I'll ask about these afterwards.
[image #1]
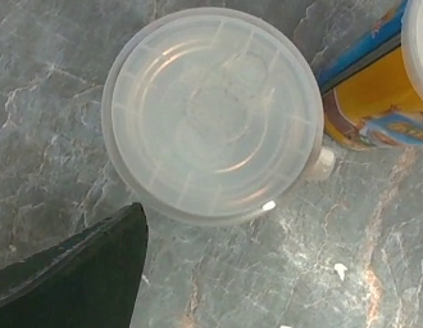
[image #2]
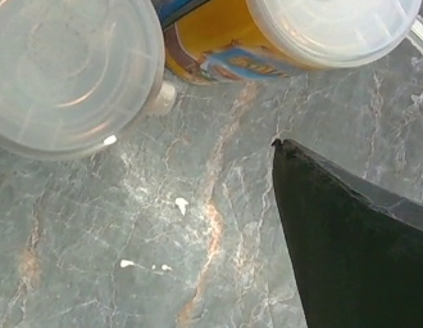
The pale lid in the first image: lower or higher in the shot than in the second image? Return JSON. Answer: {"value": "lower"}
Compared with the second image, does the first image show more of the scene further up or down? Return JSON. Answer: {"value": "up"}
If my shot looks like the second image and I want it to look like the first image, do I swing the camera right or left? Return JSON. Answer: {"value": "left"}
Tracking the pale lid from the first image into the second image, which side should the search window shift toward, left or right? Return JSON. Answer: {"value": "left"}
